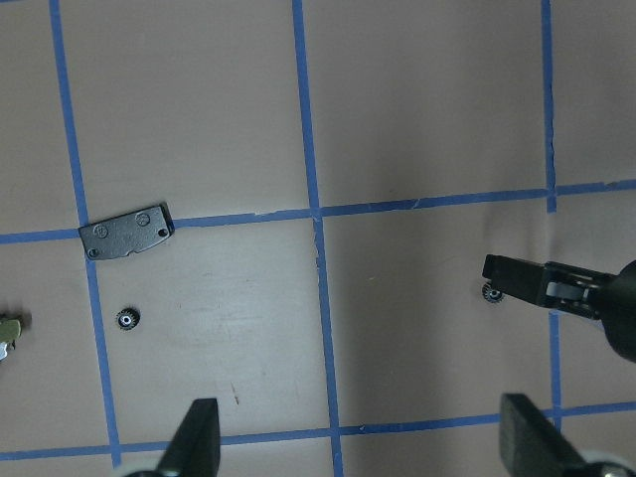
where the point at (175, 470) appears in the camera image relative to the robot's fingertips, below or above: Below.
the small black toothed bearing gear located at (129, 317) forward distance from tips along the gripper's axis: 311mm.
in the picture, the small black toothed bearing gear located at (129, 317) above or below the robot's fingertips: Above.
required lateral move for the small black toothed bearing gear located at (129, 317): Left.
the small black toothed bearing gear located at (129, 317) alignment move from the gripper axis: 213mm to the left and 58mm down.
